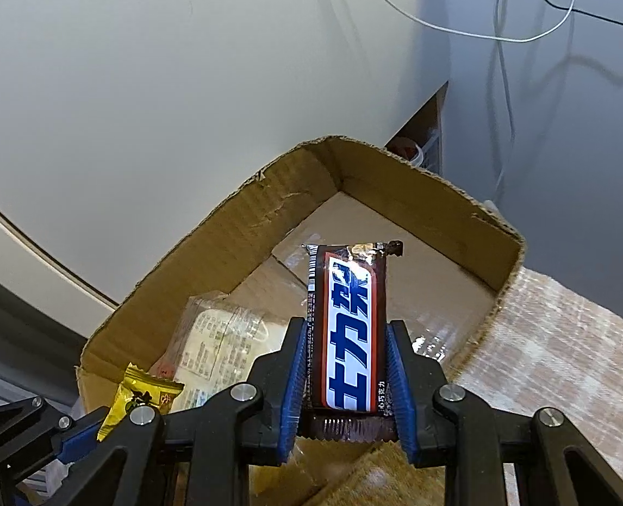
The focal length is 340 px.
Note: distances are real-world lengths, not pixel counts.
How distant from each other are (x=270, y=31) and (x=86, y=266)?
25.9cm

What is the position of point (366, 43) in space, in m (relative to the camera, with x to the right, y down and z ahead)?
(0.061, -0.254, 0.347)

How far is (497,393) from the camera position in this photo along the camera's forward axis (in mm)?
161

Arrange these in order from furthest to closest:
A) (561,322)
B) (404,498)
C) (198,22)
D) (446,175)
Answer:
1. (446,175)
2. (198,22)
3. (561,322)
4. (404,498)

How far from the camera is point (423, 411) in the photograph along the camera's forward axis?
7.2 centimetres

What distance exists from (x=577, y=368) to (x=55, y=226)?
0.37 m

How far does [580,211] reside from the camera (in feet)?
1.67

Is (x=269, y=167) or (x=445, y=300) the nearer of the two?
(x=445, y=300)

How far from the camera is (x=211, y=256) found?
0.759 ft

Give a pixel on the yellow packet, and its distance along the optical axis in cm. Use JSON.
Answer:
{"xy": [145, 393], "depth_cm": 12.2}

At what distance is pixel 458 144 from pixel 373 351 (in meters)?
0.67

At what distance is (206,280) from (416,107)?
0.44 metres

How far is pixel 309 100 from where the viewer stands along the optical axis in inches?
13.17

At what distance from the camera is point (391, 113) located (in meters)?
0.46

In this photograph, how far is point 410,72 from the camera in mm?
439

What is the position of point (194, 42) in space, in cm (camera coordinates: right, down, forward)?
(-9.6, -16.3, 21.4)

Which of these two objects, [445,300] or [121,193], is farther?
[121,193]

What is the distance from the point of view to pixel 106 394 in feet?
0.65
